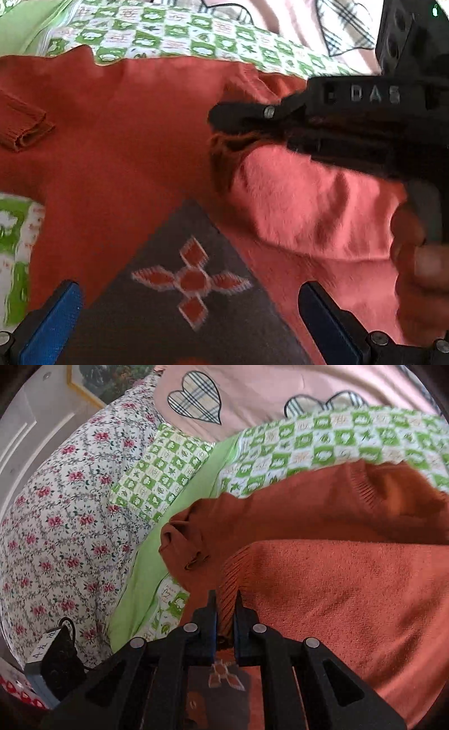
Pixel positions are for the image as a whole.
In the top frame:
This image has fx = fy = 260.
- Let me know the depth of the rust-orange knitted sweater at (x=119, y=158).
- 18.4cm
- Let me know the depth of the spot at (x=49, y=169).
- 15.6cm
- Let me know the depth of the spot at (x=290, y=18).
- 45.8cm
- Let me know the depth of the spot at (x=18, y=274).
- 11.2cm
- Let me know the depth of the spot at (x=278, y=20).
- 45.6cm
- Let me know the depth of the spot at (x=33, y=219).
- 13.7cm
